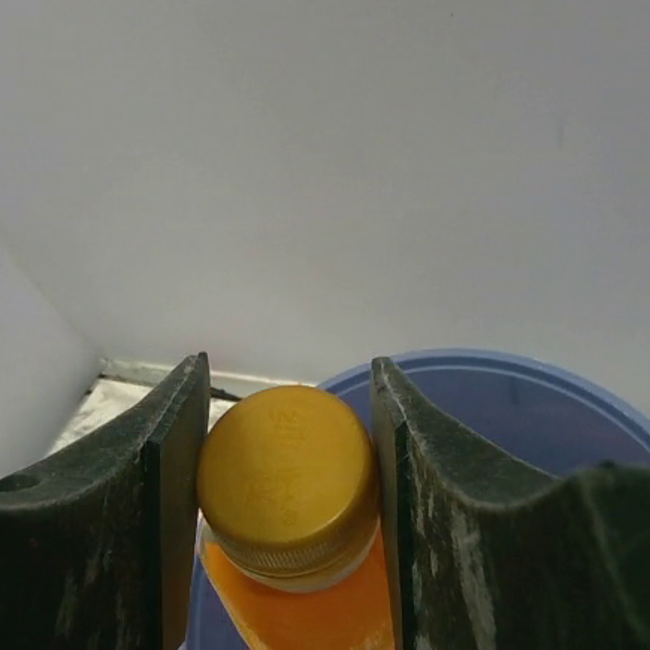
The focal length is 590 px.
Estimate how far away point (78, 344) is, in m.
0.847
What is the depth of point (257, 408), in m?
0.127
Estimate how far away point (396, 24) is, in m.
0.360
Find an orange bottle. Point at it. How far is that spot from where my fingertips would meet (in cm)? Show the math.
Where the fingertips would meet: pixel (296, 372), depth ≈ 14.9 cm
Orange bottle: pixel (290, 541), depth ≈ 10.9 cm
Forward = object depth − fingertip depth = 10.9 − 14.9 = -4.0 cm
Right of the fingertips ≈ 0.0 cm
Down from the fingertips ≈ 2.6 cm
Straight-line distance = √(forward² + right² + down²) = √((-4.0)² + 0.0² + 2.6²) = 4.8 cm
